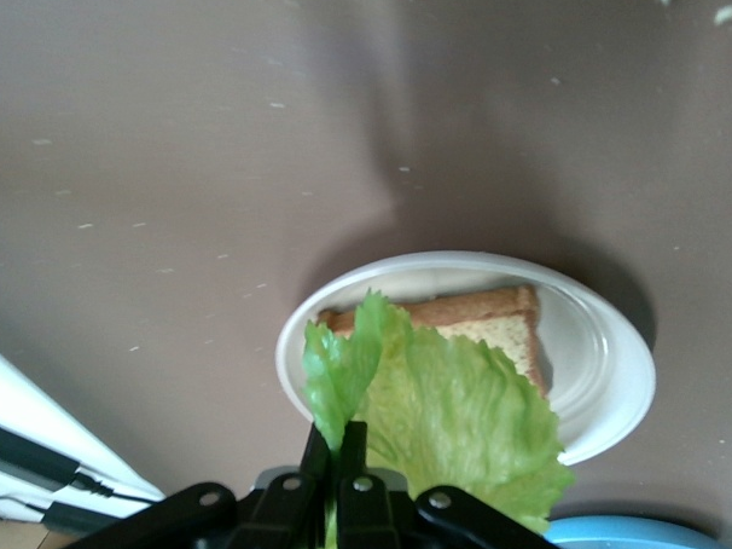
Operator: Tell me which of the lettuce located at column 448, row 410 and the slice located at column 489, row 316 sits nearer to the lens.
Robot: The lettuce.
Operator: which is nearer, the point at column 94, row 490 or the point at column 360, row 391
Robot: The point at column 360, row 391.
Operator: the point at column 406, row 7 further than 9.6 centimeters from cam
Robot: Yep.
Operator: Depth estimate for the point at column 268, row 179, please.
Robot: About 21.5 centimeters.
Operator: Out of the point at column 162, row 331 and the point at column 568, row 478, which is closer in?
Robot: The point at column 568, row 478.
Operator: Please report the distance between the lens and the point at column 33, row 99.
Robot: About 20.8 centimeters.
